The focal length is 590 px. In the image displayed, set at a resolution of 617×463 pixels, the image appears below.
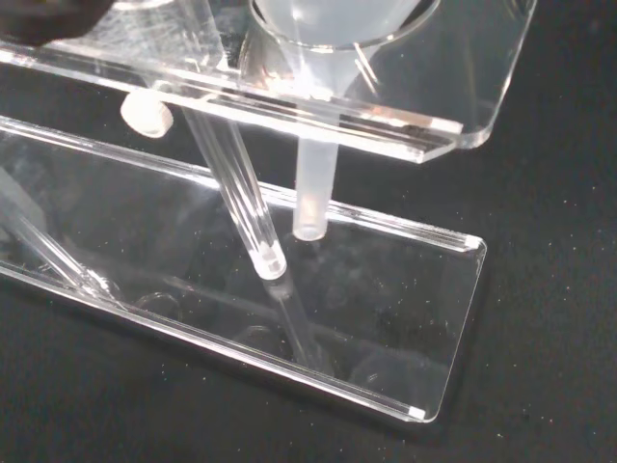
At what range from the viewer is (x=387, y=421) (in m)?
0.260

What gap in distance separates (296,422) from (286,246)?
0.091 meters

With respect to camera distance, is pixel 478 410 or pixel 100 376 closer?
pixel 478 410

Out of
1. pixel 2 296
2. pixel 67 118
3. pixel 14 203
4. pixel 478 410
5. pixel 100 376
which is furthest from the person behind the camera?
pixel 67 118

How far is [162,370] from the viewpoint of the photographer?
287 mm

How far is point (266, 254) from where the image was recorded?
305mm

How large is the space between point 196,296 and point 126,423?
0.068 meters

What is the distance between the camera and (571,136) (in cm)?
32.7

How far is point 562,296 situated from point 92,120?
30.0 cm

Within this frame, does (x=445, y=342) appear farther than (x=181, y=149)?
No

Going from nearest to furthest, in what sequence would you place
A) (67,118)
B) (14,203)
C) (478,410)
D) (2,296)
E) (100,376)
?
(478,410)
(100,376)
(2,296)
(14,203)
(67,118)

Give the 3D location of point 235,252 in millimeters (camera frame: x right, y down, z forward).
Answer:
(-40, 11, 315)

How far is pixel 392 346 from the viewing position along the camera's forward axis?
27.6 centimetres

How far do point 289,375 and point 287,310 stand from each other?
3.3 cm

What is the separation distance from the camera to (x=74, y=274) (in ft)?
1.058

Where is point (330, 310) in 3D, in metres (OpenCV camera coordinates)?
(0.009, 0.038, 0.290)

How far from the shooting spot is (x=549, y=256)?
0.954 feet

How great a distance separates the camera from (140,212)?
0.338 meters

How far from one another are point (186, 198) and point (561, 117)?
21.8 centimetres

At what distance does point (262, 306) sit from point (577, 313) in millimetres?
149

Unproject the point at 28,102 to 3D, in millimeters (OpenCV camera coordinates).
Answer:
(-192, -88, 404)

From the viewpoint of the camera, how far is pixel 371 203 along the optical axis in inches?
12.61

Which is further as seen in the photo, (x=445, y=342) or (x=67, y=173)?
(x=67, y=173)
